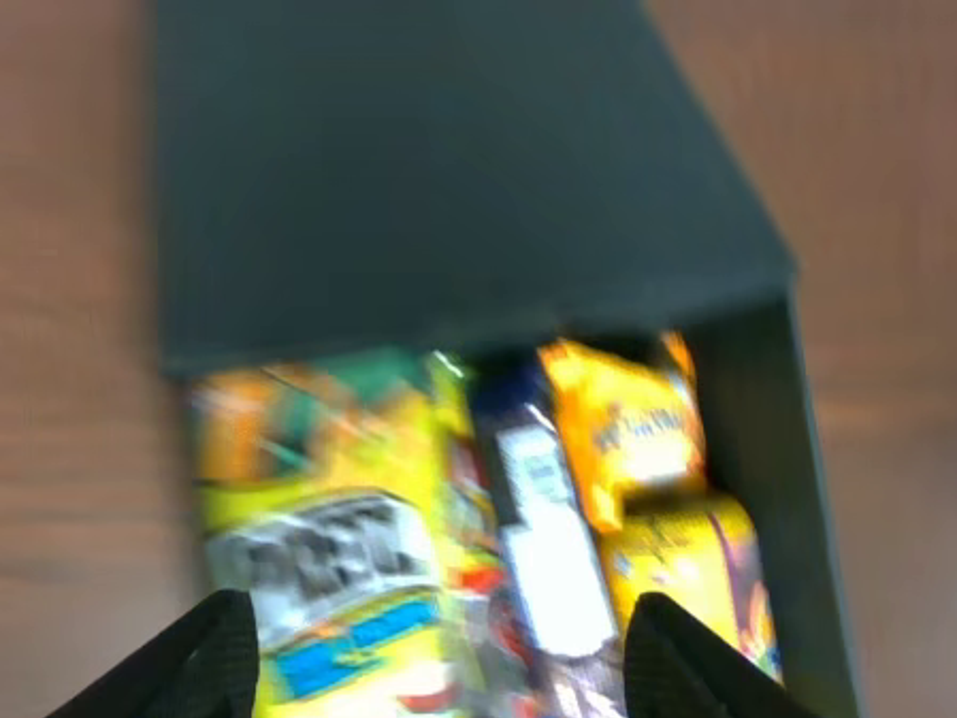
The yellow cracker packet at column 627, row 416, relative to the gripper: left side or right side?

The yellow cracker packet at column 627, row 416? right.

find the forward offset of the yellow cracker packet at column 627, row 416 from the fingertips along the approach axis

Still 0.144 meters.

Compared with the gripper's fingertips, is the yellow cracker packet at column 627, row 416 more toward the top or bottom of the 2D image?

The yellow cracker packet at column 627, row 416 is closer to the top edge than the gripper's fingertips.

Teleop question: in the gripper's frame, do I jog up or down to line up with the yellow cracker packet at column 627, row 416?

Move down.

